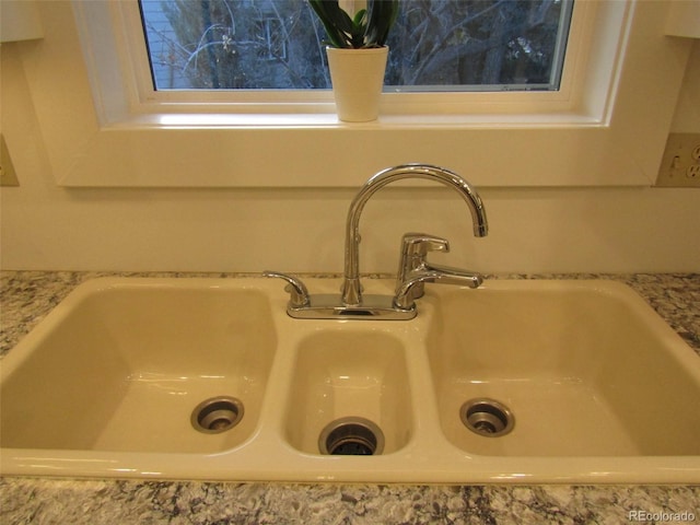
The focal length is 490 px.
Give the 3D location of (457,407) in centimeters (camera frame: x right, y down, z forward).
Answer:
(21, 29, 98)

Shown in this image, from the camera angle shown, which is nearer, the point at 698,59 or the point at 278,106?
the point at 698,59

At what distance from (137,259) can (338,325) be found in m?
0.48

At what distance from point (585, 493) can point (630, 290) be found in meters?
0.52

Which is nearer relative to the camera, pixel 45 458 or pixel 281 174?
pixel 45 458

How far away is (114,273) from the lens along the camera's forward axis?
1062 millimetres

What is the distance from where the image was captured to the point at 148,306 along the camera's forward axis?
102 cm

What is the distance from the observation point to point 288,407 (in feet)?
2.42

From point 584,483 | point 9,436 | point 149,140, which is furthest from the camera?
point 149,140

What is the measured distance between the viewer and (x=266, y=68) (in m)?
1.06

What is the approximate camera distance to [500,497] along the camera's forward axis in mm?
582

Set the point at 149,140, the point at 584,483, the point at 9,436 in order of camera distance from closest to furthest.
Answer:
1. the point at 584,483
2. the point at 9,436
3. the point at 149,140

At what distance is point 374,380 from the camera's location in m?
0.95

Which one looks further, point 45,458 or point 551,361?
point 551,361

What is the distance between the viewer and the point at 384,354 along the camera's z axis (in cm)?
92

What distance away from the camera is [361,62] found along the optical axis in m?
0.88

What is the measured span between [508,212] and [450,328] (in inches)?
10.3

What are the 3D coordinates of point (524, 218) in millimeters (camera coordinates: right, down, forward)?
(351, -89, 994)

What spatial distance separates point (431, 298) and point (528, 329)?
0.22 metres

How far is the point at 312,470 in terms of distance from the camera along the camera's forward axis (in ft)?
2.00

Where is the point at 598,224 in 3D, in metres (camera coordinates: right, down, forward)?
(0.50, -0.08, 1.00)

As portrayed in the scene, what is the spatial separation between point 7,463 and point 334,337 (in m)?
0.51

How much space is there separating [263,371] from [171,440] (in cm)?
21
